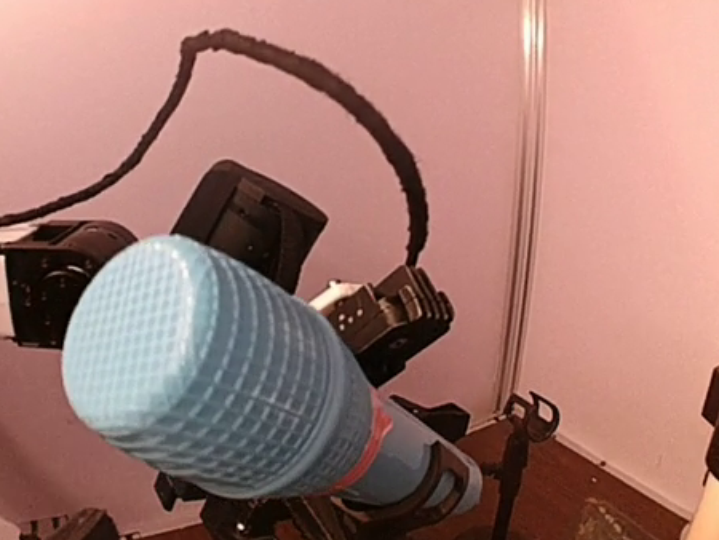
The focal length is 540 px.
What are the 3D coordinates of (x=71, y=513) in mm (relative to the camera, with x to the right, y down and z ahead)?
(-367, 317, 581)

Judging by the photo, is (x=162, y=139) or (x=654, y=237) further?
(x=654, y=237)

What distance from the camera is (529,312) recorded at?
2.843 feet

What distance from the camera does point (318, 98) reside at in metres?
0.615

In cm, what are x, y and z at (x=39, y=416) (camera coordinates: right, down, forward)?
(-36.9, 17.2, 53.8)

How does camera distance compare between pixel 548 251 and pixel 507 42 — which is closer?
pixel 507 42

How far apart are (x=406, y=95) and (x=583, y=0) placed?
308 mm

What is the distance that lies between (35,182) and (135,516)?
1.459 feet

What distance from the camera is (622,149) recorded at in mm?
671

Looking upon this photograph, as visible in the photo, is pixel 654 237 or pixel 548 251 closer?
pixel 654 237

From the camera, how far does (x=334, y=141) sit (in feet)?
2.108

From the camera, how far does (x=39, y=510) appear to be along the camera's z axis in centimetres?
55.8

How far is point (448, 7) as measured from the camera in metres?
0.672

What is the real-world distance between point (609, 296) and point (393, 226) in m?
0.329

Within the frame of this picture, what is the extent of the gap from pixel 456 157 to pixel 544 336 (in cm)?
32.9

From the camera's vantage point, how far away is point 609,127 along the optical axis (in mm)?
684

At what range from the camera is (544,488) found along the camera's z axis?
68.4cm

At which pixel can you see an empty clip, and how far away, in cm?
[508,507], 51.7 cm
